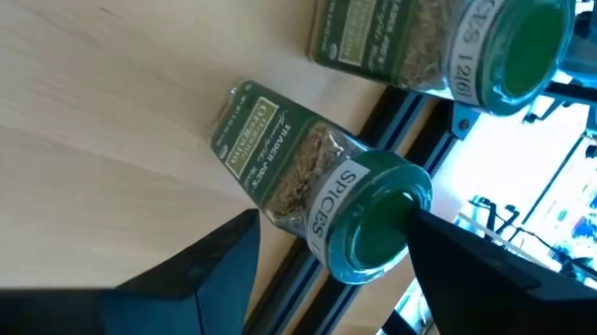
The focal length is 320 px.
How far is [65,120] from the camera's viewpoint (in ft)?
0.46

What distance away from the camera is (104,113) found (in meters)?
0.15

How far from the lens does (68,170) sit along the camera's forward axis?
0.489 ft

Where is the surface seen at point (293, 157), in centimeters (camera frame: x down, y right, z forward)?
(-0.4, -0.2, 11.6)

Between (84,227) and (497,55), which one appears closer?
(497,55)

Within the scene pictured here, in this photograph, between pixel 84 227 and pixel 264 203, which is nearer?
pixel 264 203

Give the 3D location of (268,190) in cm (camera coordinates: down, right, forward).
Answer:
(0.8, -1.1, 11.9)

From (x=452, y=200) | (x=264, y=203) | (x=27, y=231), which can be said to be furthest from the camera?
(x=452, y=200)

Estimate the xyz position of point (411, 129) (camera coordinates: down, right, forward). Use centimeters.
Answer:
(-2.6, 7.7, 21.7)

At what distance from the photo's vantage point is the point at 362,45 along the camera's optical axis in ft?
0.45

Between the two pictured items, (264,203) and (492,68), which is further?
(264,203)

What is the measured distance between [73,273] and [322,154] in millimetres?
154

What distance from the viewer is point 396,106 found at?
201 mm

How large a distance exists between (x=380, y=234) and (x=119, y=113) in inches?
5.00

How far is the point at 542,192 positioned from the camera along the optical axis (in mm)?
2052

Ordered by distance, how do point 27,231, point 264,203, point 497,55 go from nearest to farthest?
point 497,55 → point 264,203 → point 27,231

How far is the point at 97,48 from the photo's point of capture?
0.444ft

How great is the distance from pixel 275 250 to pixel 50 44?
0.17 metres

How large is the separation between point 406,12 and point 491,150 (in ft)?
0.70

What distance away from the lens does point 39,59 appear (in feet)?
0.42

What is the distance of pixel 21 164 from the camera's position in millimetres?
140

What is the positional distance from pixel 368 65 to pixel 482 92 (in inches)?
1.96

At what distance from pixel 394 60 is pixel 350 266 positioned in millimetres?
78
